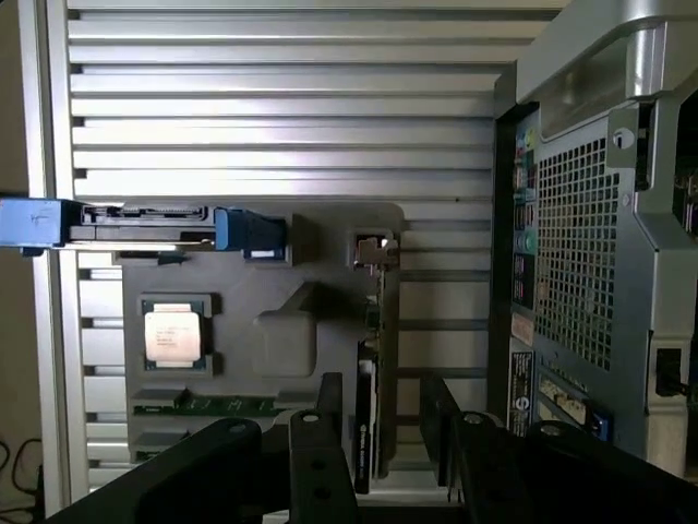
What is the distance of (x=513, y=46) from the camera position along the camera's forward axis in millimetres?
326

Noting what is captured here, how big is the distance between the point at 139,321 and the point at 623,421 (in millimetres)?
324

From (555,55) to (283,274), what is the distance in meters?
0.23

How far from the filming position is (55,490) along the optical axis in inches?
14.20

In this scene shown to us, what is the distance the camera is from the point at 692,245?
0.17 m

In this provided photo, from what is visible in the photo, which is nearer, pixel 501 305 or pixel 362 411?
pixel 362 411

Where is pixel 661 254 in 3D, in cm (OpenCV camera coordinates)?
(12.3, -0.5, 16.7)

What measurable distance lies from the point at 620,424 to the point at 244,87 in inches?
12.83

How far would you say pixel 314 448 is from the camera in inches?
3.64

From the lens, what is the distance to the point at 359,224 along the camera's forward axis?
0.33 metres

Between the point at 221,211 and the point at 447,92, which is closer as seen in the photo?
the point at 221,211

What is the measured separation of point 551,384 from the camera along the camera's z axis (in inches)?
11.81

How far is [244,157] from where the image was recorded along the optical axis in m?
0.34

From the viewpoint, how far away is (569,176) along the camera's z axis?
23.9cm

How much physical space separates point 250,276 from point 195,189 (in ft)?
0.27

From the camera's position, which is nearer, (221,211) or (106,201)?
(221,211)

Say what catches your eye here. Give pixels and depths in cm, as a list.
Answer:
- gpu [378,360]: 26.3 cm

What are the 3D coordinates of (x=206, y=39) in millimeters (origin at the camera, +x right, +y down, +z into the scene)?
(-110, -177, 332)
